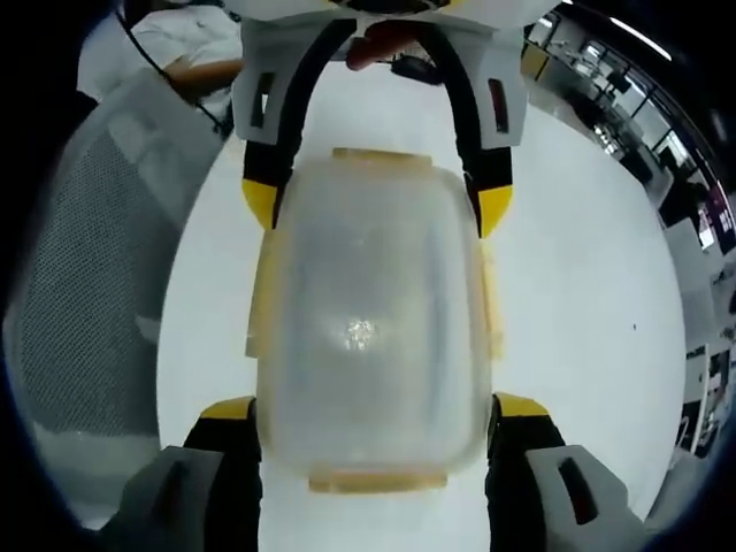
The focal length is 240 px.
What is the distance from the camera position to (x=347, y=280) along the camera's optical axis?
0.440 ft

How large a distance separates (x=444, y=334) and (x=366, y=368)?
4.6 centimetres

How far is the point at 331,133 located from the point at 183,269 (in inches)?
8.32

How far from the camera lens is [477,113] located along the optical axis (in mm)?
73

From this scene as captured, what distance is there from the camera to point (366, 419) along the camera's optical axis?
10.9 centimetres

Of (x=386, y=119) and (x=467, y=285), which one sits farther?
(x=386, y=119)

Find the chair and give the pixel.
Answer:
[81, 286]

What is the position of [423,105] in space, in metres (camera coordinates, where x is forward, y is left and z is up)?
(0.279, -0.075, 0.258)

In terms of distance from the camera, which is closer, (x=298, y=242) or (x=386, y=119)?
(x=298, y=242)

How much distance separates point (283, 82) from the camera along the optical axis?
70mm

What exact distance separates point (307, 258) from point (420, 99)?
1.053 ft

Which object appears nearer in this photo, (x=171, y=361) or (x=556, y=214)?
(x=171, y=361)

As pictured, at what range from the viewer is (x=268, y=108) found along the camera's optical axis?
0.080m

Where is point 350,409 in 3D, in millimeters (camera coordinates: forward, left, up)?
(111, 11, -64)

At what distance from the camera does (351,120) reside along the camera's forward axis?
9.81 inches

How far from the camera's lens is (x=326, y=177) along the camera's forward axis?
0.147 meters

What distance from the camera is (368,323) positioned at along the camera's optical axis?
5.03 inches

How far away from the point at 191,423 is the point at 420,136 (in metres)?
0.376
